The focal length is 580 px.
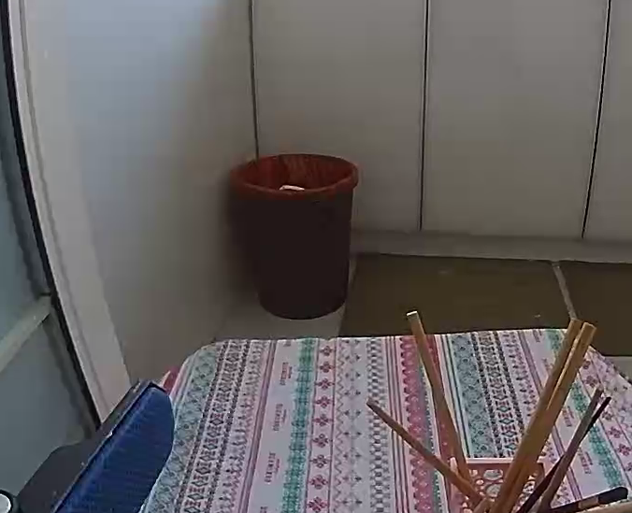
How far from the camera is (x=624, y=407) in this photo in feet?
1.860

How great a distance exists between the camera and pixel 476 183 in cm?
130.3

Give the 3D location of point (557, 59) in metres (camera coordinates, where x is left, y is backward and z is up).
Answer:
(-0.516, -1.123, 0.431)

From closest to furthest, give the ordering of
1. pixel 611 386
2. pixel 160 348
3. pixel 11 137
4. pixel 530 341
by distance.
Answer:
pixel 11 137
pixel 611 386
pixel 530 341
pixel 160 348

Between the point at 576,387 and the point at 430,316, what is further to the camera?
the point at 430,316

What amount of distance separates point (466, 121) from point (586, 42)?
0.328m

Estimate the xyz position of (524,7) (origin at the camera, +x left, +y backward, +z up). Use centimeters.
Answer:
(-43.3, -109.0, 53.4)

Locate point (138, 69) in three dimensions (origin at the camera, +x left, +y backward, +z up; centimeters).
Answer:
(27.0, -79.8, 27.0)

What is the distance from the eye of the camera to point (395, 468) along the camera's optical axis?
53.2cm

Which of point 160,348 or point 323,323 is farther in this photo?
point 323,323

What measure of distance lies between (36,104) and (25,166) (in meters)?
0.052

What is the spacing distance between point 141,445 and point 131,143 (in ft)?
2.506

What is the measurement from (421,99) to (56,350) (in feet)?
3.214

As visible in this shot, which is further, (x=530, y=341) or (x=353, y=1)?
(x=353, y=1)

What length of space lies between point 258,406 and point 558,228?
98.0cm

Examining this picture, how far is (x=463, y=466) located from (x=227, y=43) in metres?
0.980

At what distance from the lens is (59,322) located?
498 mm

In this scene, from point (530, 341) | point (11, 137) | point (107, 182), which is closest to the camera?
point (11, 137)

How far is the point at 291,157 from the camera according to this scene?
4.271ft

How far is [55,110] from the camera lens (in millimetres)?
459

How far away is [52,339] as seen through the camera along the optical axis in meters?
0.501

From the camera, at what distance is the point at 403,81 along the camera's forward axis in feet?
4.026

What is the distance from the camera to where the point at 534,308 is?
1.214 m
